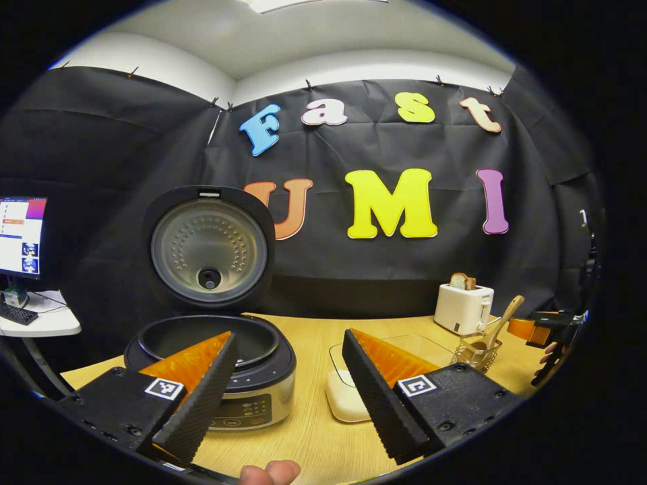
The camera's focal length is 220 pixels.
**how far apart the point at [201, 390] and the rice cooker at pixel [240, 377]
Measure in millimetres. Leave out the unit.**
142

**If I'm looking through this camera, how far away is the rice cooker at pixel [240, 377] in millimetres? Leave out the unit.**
169

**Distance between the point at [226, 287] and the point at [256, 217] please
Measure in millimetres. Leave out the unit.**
152

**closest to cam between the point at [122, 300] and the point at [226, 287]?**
point at [226, 287]

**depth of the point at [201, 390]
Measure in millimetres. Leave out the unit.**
61

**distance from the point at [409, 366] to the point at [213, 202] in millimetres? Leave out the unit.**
310

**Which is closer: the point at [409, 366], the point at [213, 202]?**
point at [409, 366]

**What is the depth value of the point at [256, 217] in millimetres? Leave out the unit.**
309

